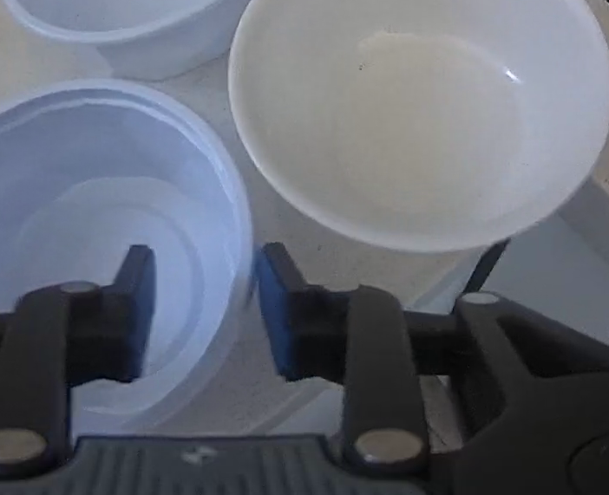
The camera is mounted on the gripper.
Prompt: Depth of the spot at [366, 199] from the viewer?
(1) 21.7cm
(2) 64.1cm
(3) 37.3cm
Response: (1)

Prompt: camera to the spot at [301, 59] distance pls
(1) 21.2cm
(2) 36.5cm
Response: (1)

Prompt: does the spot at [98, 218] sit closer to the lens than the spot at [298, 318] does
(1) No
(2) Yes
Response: (1)

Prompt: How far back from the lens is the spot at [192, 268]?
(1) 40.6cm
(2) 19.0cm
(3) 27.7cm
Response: (2)

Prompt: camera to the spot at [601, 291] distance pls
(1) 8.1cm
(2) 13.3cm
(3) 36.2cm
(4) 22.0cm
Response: (4)

